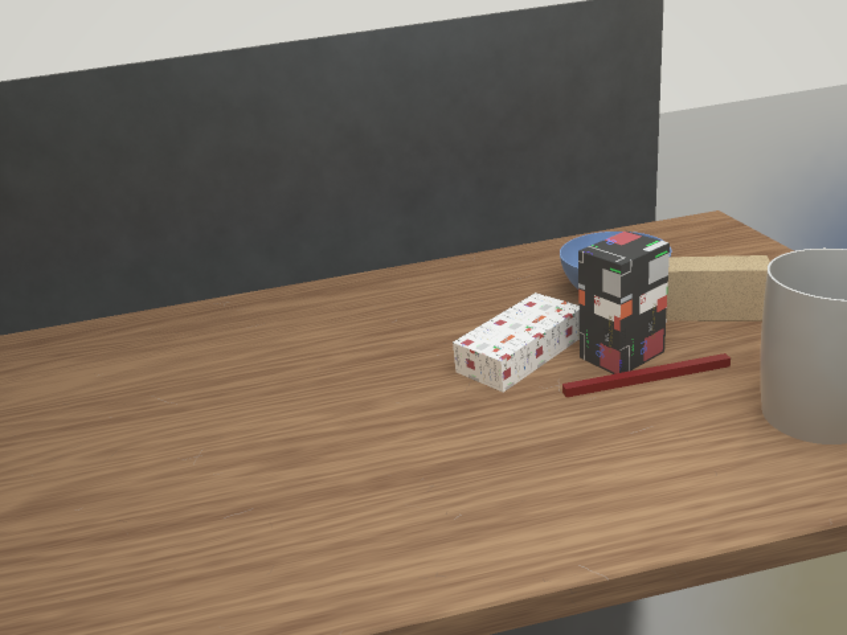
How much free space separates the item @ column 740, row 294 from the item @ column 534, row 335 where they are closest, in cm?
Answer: 9 centimeters
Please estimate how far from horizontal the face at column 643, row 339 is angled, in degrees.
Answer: 90°
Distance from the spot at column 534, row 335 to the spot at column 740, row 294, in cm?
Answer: 23 centimeters
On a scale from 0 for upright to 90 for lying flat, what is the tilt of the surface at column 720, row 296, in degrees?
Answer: 0°
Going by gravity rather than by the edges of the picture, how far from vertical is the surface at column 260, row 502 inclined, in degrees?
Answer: 90°
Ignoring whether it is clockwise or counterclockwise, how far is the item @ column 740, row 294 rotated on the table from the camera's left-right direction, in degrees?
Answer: 13°
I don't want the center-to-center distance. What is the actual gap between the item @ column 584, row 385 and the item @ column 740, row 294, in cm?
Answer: 8 centimeters
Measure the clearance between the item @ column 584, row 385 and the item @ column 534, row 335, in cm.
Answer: 5 centimeters
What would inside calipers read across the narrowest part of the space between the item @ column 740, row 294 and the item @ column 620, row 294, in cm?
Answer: 5 centimeters
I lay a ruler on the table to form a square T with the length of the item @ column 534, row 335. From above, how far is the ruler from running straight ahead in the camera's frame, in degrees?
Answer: 44°
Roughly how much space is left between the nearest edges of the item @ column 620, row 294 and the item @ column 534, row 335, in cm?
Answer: 2 centimeters
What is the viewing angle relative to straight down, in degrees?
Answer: 63°
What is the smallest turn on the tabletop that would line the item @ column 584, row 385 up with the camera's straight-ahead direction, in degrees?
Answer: 84°
